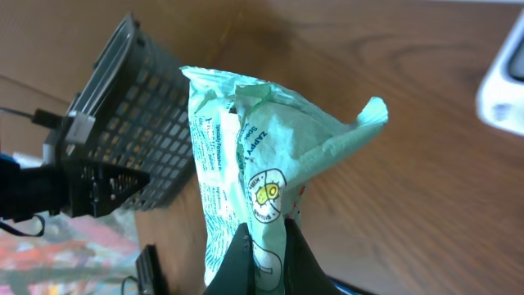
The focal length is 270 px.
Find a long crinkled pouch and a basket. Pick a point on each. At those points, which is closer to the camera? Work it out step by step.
Long crinkled pouch: pixel (268, 139), depth ~ 8.4 cm
Basket: pixel (133, 95), depth ~ 48.6 cm
Comparison: 8.4 < 48.6
Closer to the camera: long crinkled pouch
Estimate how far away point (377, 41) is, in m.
0.446
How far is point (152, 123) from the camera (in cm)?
53.2
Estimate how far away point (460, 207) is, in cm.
28.5
